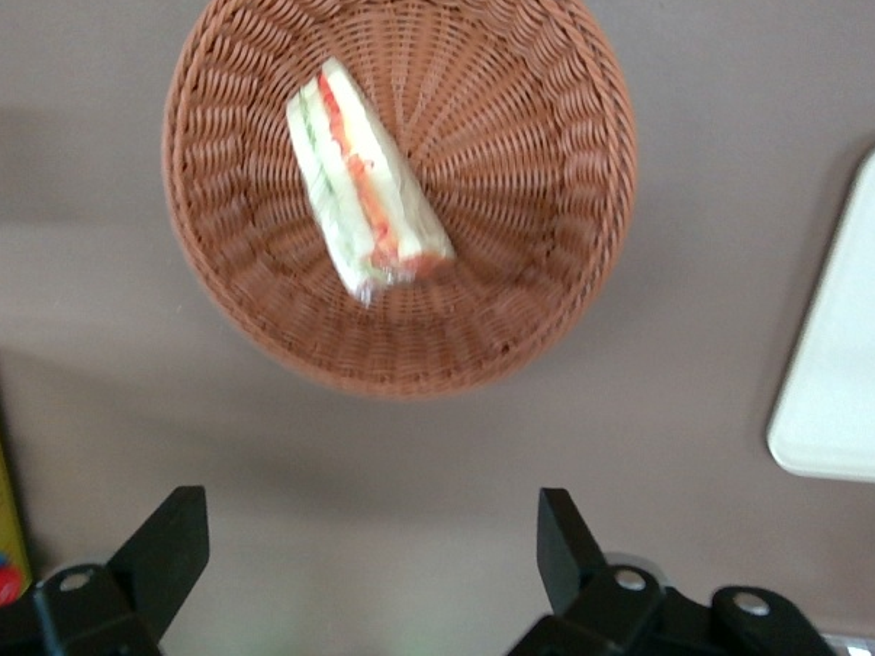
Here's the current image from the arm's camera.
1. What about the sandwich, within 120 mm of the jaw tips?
Nope
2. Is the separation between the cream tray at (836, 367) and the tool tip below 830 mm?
Yep
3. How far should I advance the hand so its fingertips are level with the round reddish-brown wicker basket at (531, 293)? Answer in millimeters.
235
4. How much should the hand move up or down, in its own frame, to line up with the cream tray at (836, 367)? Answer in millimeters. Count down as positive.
30
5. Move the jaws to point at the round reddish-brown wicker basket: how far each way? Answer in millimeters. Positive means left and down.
(-92, -29)
